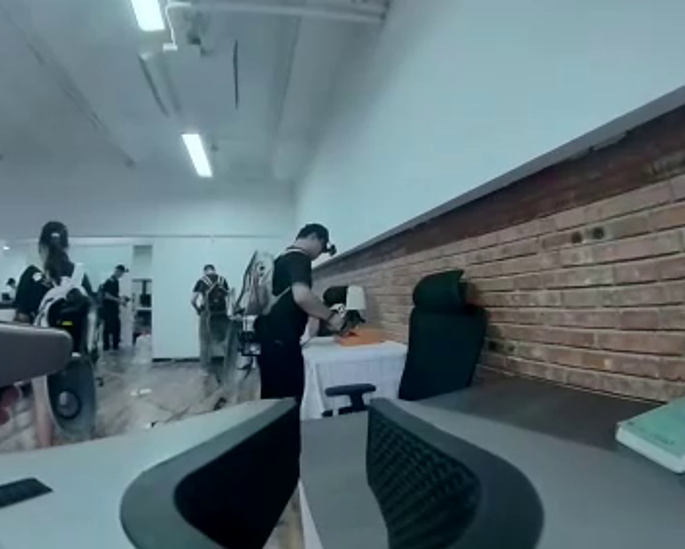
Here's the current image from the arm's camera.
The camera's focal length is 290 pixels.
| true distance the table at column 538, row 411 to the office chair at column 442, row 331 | 56.0 cm |
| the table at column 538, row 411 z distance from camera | 60.5 cm |
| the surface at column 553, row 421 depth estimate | 54.2 cm |
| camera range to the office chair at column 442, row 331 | 115.2 cm |
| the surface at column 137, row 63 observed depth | 197.0 cm |
